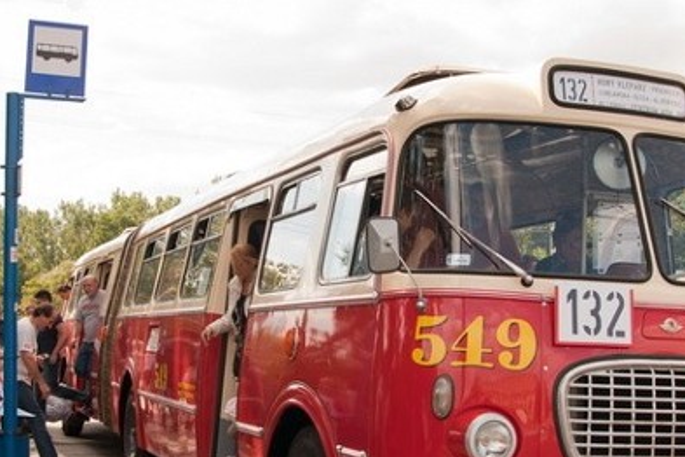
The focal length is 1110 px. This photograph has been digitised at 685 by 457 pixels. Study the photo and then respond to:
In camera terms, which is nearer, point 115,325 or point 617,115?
point 617,115

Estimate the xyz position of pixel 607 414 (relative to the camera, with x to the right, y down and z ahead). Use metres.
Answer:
(1.20, 0.84, 5.03)

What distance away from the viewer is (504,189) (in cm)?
543

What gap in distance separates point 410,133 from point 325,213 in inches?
41.3

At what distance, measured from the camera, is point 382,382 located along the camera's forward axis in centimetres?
515

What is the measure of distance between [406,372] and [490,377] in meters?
0.38

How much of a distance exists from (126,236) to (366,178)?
8669mm

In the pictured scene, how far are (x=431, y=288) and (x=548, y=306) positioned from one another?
543 mm

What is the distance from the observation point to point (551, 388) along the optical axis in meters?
4.98

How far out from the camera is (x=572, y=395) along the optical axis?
4992 millimetres

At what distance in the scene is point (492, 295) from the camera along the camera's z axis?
16.7 feet

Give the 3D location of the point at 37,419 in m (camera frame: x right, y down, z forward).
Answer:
(-3.02, 1.89, 10.85)

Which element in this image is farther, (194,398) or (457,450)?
(194,398)

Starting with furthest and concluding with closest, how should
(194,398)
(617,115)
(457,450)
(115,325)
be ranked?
(115,325) → (194,398) → (617,115) → (457,450)

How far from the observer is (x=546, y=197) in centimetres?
545

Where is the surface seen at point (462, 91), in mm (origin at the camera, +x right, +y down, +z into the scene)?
(600, -683, 5588)

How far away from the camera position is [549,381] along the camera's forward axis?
4.99m

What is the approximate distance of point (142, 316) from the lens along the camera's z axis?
438 inches

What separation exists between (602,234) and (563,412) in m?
1.00

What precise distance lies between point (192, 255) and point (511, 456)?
5342mm

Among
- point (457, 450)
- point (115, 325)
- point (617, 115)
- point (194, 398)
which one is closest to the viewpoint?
point (457, 450)

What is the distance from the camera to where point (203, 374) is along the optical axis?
8.37 meters

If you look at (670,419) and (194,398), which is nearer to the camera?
(670,419)
